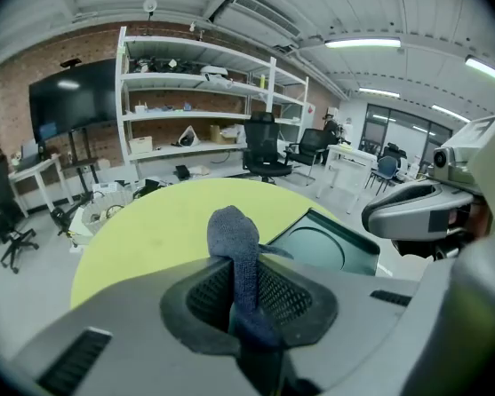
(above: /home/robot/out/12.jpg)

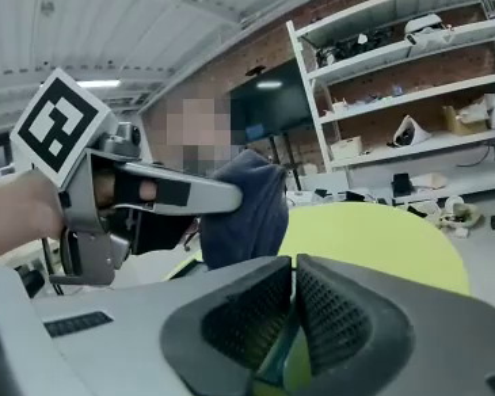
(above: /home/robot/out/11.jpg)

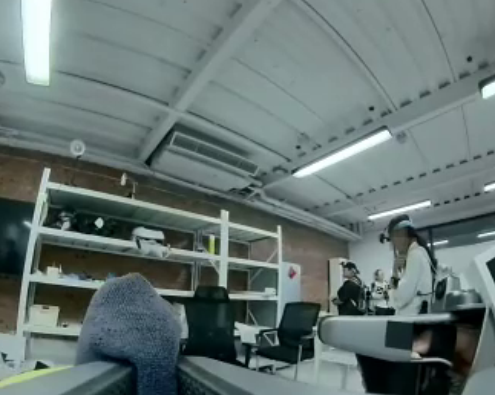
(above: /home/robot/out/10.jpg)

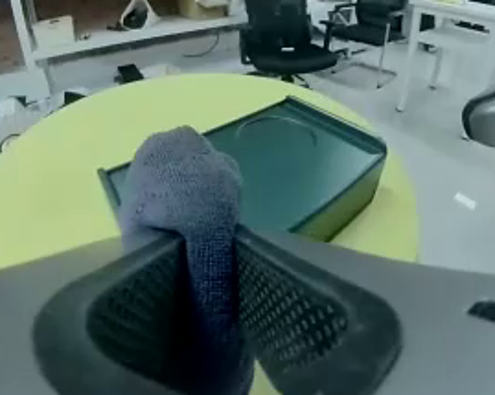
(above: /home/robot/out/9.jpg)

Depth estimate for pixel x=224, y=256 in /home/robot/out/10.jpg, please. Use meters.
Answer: 2.68 meters
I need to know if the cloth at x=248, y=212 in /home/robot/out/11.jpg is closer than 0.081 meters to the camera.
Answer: no
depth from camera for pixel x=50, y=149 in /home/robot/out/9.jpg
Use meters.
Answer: 0.39 meters
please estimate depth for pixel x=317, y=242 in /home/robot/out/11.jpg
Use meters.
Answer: 0.47 meters
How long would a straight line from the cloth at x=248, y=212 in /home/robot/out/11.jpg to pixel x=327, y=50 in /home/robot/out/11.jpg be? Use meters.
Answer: 1.96 meters
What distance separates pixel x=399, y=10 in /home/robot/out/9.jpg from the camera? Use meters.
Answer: 1.92 meters
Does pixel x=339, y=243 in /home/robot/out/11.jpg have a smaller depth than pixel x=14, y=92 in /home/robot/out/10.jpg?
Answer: yes
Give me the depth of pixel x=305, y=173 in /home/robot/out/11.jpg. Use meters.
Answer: 2.71 meters
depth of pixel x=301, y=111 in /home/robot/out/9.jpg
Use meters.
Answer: 0.33 meters
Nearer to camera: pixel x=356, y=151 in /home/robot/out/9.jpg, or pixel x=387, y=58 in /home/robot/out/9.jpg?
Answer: pixel x=356, y=151 in /home/robot/out/9.jpg
